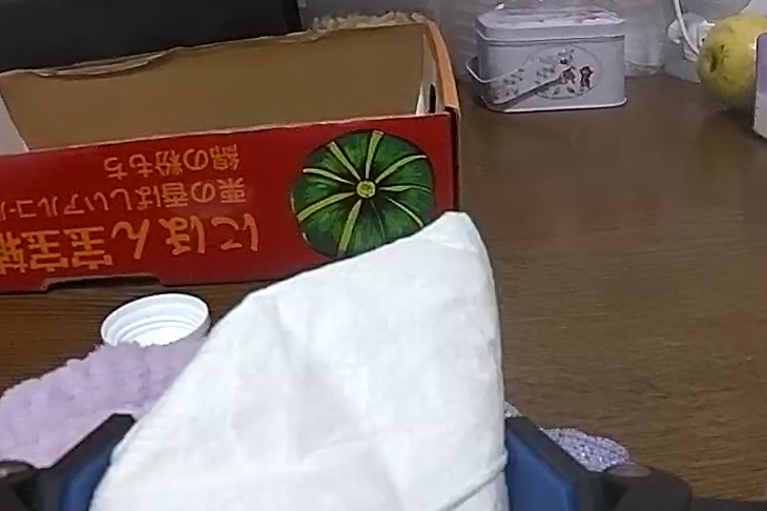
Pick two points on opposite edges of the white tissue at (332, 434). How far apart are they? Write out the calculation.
True size ≈ 6.0 cm
Edge pixels: (129, 434), (502, 434)
Size in pixels = 502 - 129 = 373 px
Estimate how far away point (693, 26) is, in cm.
57.5
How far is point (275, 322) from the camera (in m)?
0.135
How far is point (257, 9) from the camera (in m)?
0.549
